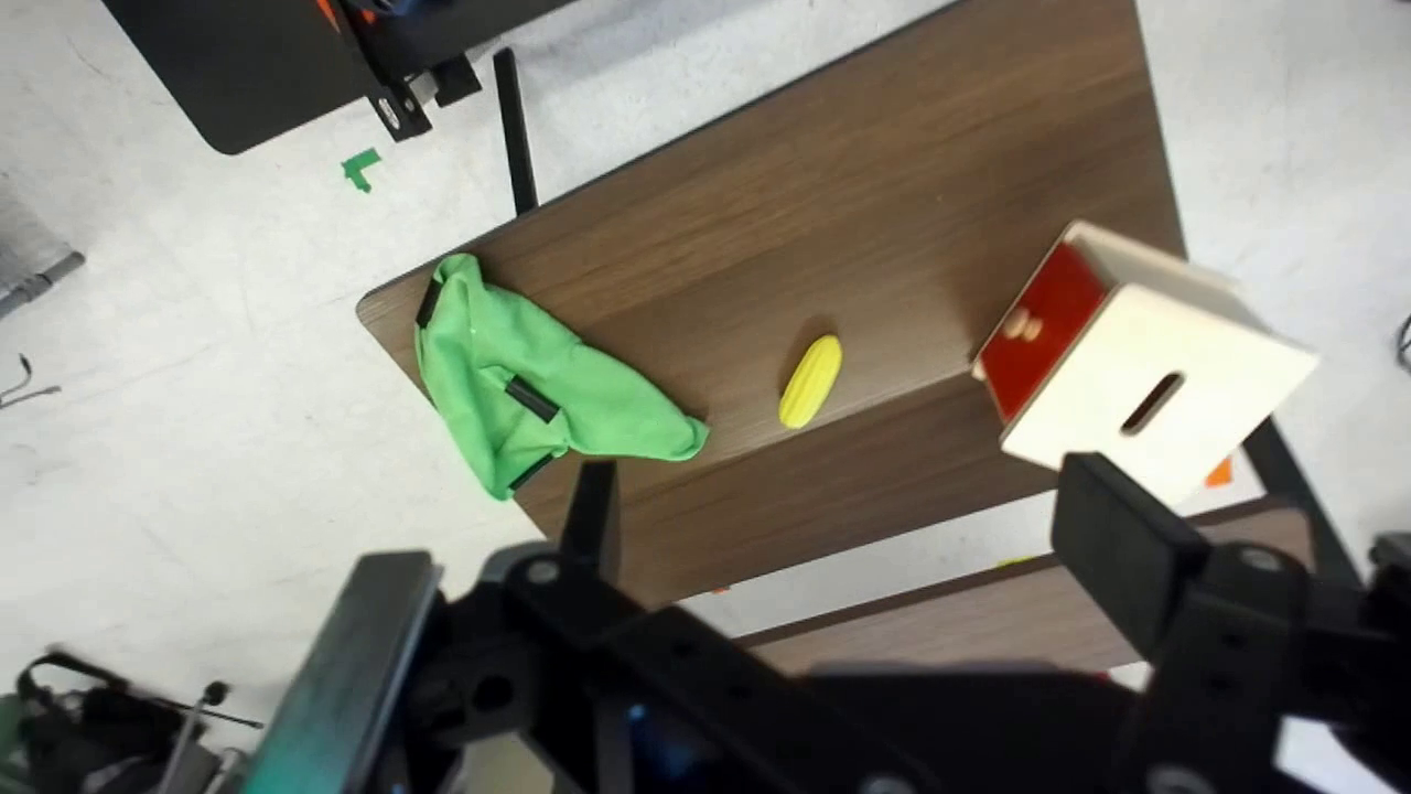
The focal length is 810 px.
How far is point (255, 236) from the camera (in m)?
1.396
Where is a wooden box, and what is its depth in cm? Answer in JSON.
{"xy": [1170, 379], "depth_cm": 51.5}
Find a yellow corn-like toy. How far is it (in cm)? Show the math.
Position in the image: (811, 383)
Endpoints: (788, 427), (834, 335)
Size in pixels = √((834 − 788)² + (427 − 335)²) = 103 px
True size ≈ 8.7 cm
Depth = focal length × true size / size in pixels = 810 × 8.7 / 103 = 68.4 cm
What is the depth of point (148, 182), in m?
1.358
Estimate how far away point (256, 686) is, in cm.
214.8
